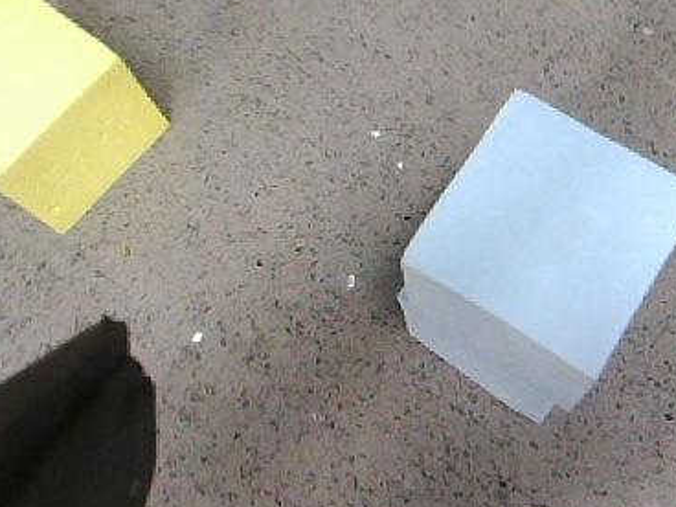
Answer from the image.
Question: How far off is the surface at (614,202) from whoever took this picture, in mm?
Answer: 226mm

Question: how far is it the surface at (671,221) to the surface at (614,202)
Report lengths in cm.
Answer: 1.5cm

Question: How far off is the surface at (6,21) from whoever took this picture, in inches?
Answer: 13.2in

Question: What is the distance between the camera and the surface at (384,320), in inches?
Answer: 13.7in

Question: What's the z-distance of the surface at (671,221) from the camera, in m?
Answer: 0.224m

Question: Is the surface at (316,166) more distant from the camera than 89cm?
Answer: No

